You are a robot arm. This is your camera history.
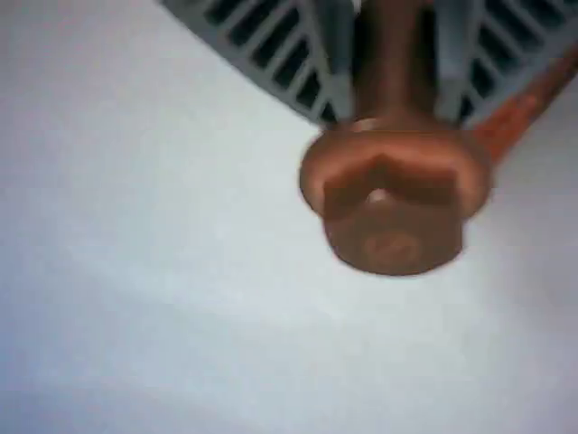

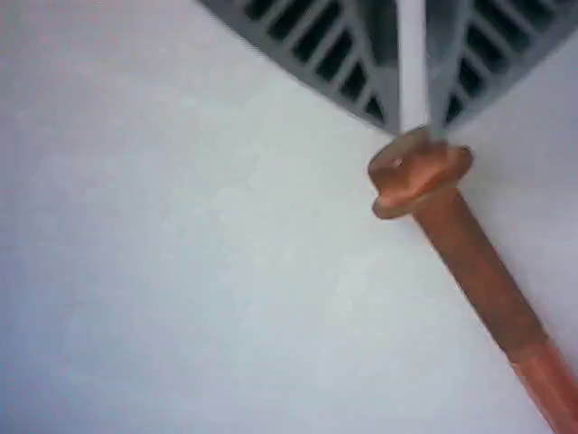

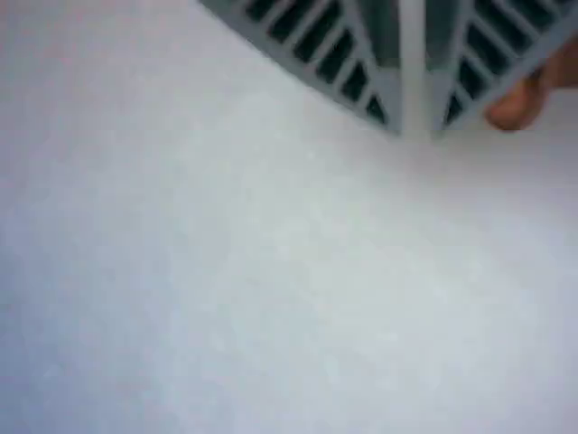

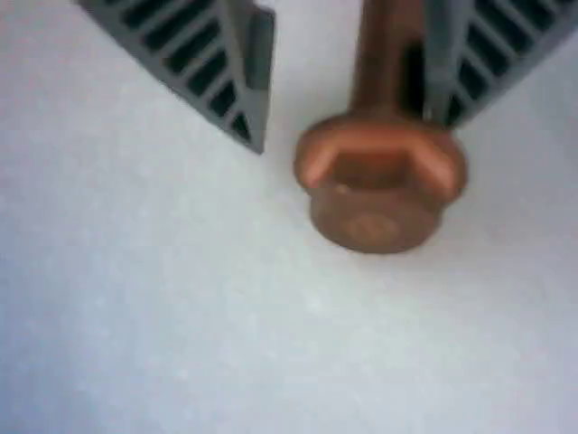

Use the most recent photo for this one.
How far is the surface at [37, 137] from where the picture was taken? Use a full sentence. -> From where the picture was taken, the surface at [37, 137] is about 116 millimeters away.
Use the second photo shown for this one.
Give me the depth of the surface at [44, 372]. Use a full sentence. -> Seen from the camera, the surface at [44, 372] lies at a depth of 146 millimeters.
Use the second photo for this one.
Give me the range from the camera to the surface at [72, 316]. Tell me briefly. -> The surface at [72, 316] sits 153 millimeters from the camera.
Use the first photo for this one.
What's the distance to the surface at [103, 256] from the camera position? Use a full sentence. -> From where the picture was taken, the surface at [103, 256] is about 186 millimeters away.
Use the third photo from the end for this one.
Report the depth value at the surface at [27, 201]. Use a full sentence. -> The range from the camera to the surface at [27, 201] is 161 millimeters.
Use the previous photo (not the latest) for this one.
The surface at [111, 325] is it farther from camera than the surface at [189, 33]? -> yes
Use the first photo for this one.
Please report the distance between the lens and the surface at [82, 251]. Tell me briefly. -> The scene depth at the surface at [82, 251] is 184 millimeters.
